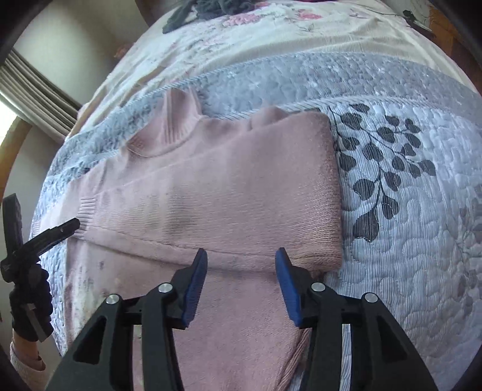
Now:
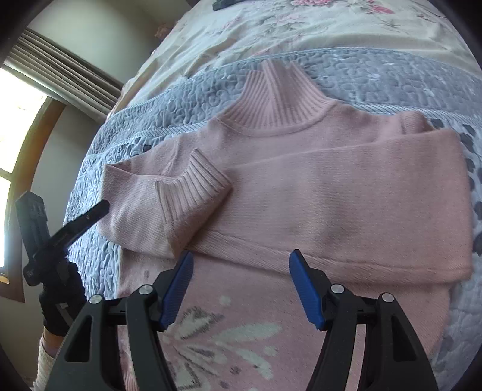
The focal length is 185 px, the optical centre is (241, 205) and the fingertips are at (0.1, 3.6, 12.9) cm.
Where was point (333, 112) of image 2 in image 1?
[199, 127]
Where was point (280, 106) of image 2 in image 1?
[167, 129]
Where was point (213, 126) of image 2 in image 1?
[123, 152]
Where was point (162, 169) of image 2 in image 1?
[93, 188]
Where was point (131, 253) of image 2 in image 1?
[72, 254]
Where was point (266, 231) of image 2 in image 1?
[139, 228]
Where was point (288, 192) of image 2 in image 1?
[153, 198]
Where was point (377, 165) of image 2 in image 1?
[216, 166]
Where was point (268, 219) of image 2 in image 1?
[141, 219]
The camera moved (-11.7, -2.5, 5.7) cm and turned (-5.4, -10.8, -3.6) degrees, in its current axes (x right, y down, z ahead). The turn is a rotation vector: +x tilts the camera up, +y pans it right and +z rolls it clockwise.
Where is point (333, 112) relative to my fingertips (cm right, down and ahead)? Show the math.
Match in image 1: (199, 127)
Lens distortion: too large to triangulate
Depth by eye ≈ 18.0 cm
Right of the camera ≈ 11.0 cm
Down from the camera ≈ -11.1 cm
Offset = (right, down, depth) − fingertips = (11.0, -11.1, 18.0) − (0.1, 3.6, 12.9) = (10.9, -14.7, 5.1) cm
Is that point where the fingertips would close? no
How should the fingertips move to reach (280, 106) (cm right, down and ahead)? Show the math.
Match in image 1: (167, 129)
Lens distortion: too large to triangulate
Depth by eye ≈ 22.1 cm
Right of the camera ≈ 5.4 cm
Down from the camera ≈ -13.3 cm
Offset = (right, down, depth) − fingertips = (5.4, -13.3, 22.1) − (0.1, 3.6, 12.9) = (5.3, -16.9, 9.2) cm
Is that point where the fingertips would close? no
